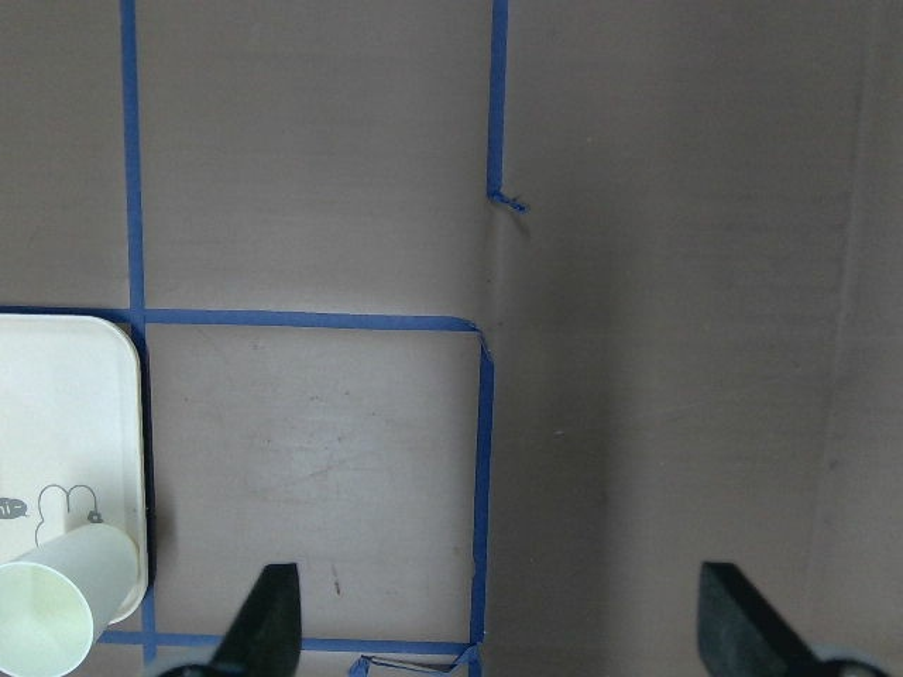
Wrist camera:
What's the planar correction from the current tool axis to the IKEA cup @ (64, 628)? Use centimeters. Left 27.3 centimeters / down 16.2 centimeters.
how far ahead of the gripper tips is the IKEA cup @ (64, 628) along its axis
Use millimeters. 251 millimeters.
